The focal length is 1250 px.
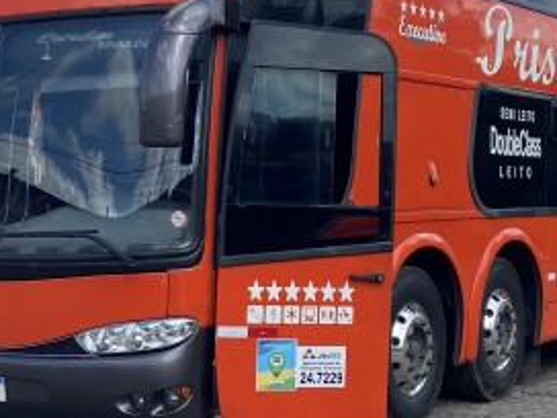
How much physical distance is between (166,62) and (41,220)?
1.47m

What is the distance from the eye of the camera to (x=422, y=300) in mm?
8565

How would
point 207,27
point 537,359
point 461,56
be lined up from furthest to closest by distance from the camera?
1. point 537,359
2. point 461,56
3. point 207,27

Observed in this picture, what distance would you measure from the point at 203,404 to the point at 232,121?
5.01 ft

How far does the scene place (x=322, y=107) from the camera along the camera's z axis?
7.41m

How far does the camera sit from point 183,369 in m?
6.62

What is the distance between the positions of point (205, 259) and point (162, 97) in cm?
118

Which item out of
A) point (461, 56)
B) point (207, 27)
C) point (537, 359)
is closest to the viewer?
point (207, 27)

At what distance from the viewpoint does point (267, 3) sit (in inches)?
280

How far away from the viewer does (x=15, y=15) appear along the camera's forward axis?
721cm

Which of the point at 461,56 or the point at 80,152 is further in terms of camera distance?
the point at 461,56

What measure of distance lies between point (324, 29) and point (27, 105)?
180cm

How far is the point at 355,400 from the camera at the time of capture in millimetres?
7368

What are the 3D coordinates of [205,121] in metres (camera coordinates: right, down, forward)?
(-0.39, -0.47, 6.74)

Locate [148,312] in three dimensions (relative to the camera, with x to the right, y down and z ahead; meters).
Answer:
(-0.69, 0.54, 6.65)

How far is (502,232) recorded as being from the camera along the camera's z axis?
962cm

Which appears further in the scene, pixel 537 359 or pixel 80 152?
pixel 537 359

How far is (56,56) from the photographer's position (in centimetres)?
701

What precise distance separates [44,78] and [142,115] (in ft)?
4.55

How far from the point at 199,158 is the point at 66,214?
0.81m

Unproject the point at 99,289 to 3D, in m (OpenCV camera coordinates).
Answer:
(-0.96, 0.43, 6.74)

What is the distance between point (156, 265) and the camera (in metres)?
6.64

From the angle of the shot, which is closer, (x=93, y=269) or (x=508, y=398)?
(x=93, y=269)
